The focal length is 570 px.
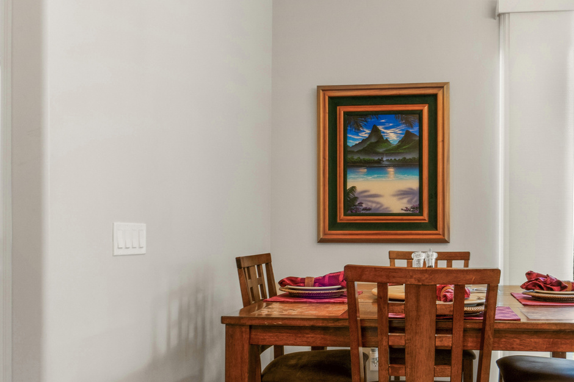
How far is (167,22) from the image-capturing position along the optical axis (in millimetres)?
2309

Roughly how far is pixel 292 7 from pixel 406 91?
2.76 ft

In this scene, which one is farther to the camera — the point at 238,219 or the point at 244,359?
the point at 238,219

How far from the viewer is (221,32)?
9.16ft

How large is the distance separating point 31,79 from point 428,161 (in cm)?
209

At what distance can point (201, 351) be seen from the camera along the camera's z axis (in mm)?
2529

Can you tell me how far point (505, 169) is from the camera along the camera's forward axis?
301 centimetres

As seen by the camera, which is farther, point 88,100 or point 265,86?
point 265,86

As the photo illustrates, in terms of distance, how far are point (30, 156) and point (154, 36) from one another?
748mm

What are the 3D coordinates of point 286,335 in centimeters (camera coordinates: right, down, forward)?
(1, 46, 179)

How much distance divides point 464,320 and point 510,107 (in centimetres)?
185

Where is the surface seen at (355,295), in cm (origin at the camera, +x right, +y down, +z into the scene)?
(19, 28, 151)

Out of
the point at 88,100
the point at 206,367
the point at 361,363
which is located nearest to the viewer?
the point at 361,363

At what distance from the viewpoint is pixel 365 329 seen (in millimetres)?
1748

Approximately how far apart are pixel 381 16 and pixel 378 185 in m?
0.96

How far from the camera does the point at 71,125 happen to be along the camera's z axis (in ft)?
5.72

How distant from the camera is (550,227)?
290cm

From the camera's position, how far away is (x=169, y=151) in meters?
2.28

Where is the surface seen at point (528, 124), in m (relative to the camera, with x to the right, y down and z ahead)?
(1.33, -0.37, 3.00)

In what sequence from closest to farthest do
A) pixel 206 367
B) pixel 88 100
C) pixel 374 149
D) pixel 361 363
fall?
pixel 361 363, pixel 88 100, pixel 206 367, pixel 374 149

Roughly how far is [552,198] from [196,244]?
6.11ft

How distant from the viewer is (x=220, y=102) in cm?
274

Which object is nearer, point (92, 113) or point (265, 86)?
point (92, 113)
